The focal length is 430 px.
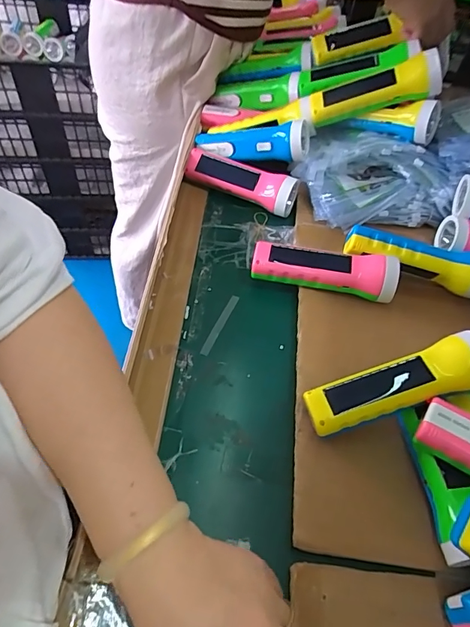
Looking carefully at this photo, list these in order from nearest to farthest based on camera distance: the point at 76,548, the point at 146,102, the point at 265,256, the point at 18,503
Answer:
the point at 18,503
the point at 76,548
the point at 265,256
the point at 146,102

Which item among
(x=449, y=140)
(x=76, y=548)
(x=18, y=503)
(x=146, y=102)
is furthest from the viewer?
(x=146, y=102)

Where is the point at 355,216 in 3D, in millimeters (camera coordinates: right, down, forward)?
(155, -126, 548)

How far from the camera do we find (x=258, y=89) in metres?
0.658

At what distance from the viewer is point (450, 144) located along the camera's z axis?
0.541 meters

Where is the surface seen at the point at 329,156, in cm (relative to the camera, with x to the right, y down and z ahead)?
(12.3, -20.4, 55.3)

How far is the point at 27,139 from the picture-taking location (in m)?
1.105

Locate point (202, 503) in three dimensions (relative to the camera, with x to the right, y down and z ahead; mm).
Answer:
(-29, 168, 378)

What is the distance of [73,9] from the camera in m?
1.158

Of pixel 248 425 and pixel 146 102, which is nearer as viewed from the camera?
pixel 248 425

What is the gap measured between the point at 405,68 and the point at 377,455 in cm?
44.9

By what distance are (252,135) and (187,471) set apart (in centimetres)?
44.8

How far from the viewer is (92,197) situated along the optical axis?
4.062 ft

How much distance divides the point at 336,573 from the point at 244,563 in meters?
0.099

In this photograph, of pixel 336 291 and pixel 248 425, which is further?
pixel 336 291

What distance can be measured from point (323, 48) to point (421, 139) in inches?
7.97

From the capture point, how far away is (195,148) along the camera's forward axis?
2.031 ft

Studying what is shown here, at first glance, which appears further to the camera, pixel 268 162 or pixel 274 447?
pixel 268 162

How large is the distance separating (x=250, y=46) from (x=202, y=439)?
59.8 centimetres

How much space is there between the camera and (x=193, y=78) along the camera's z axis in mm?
644

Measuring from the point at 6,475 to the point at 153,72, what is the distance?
0.598m

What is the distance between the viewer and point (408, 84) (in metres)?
0.517

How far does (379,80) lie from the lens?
1.766ft
